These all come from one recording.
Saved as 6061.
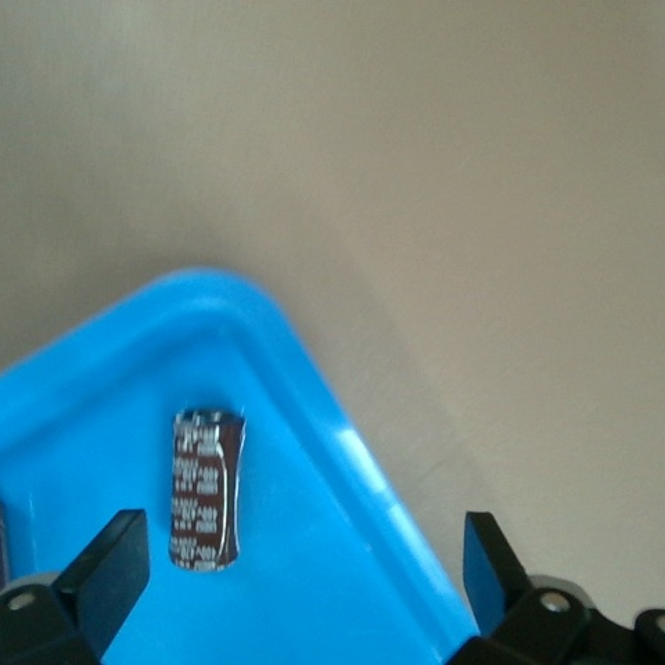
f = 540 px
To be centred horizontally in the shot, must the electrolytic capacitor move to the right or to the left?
right
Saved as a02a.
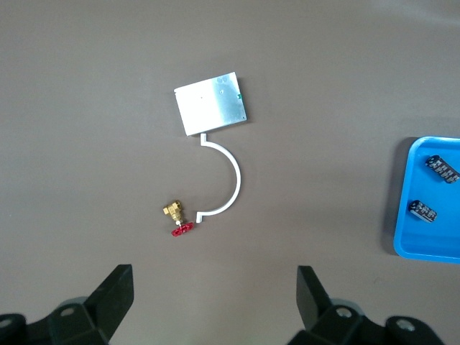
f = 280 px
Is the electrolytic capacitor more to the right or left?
right
